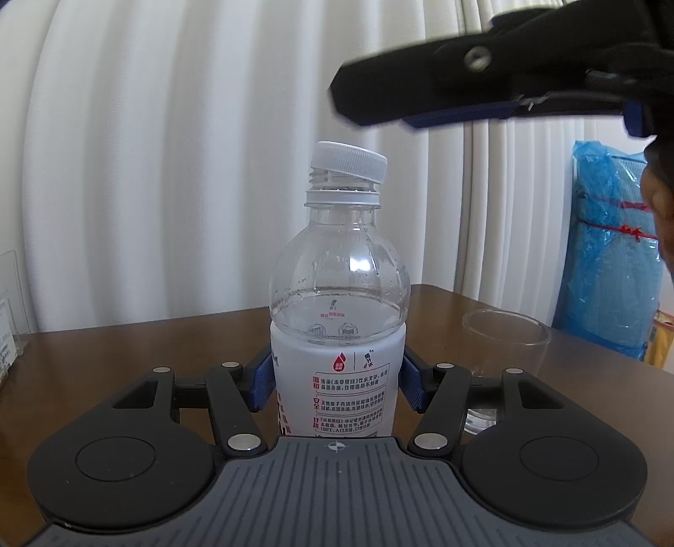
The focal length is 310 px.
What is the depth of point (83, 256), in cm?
34.1
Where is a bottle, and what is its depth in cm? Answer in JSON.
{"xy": [335, 336], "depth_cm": 10.8}
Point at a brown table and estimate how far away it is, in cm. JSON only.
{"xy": [126, 349], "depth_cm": 30.2}
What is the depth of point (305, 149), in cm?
49.2
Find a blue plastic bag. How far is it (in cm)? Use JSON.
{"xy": [607, 252], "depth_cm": 90.1}
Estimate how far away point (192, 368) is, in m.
0.289
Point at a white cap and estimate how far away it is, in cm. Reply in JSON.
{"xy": [348, 161], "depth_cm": 10.1}
